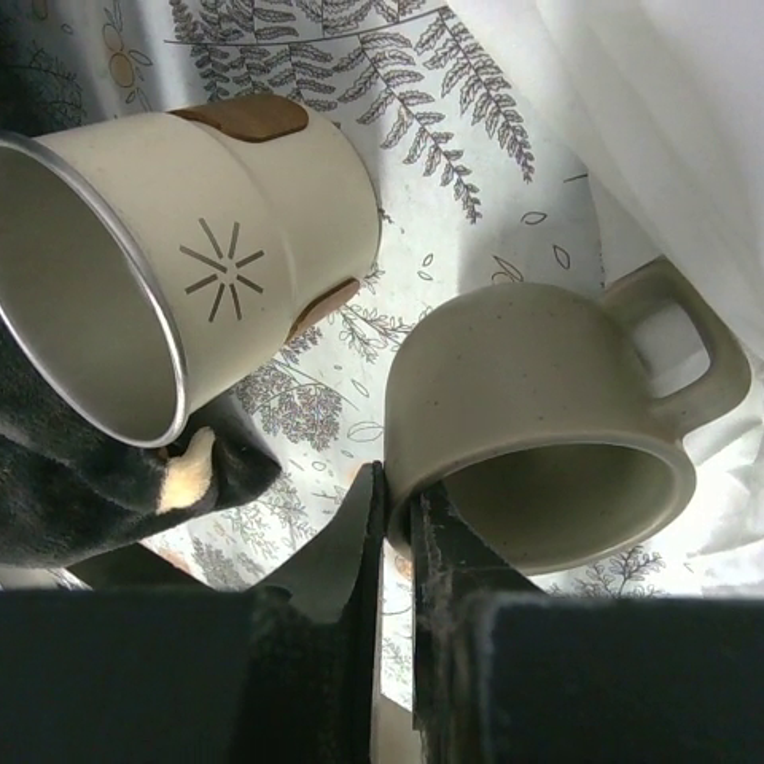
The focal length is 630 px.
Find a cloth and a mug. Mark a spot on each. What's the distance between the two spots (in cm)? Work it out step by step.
Cloth: at (736, 128), depth ≈ 7.1 cm
Mug: at (519, 401), depth ≈ 11.4 cm
Offset across the image ≈ 3.6 cm
Depth offset = 11.4 - 7.1 = 4.3 cm
Total distance = sqrt(offset across the image^2 + depth offset^2) = sqrt(3.6^2 + 4.3^2) = 5.6 cm
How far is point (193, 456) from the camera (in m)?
0.251
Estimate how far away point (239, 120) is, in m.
0.156
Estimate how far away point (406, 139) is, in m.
0.167
